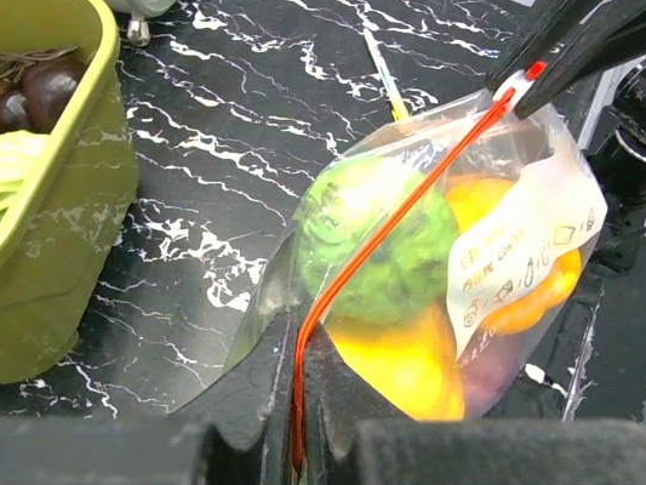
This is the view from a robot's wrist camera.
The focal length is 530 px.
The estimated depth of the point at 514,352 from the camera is 0.264 meters.
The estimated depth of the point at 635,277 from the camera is 0.469 meters.
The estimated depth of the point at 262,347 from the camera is 0.114 meters.
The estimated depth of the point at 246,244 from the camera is 0.461 meters.
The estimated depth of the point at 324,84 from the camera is 0.575 meters.
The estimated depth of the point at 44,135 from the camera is 0.369 meters.
